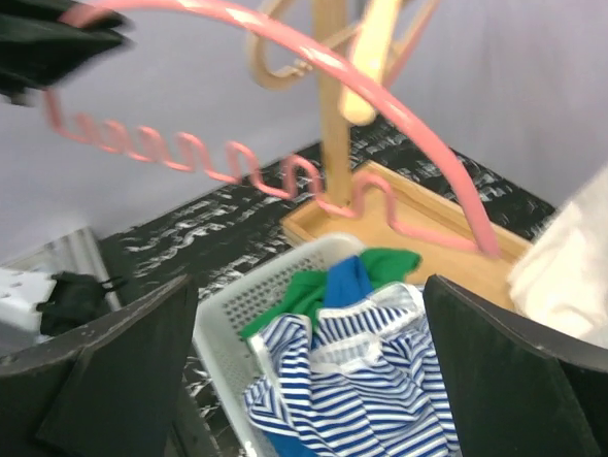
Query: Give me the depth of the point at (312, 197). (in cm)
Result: About 82.8 centimeters
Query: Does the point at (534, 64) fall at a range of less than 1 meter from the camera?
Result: Yes
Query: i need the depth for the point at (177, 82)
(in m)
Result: About 0.772 meters
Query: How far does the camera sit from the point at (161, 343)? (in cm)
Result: About 11.5 centimeters
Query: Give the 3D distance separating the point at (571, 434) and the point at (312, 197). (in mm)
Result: About 771 millimeters
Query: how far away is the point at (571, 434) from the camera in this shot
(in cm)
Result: About 6.4 centimeters
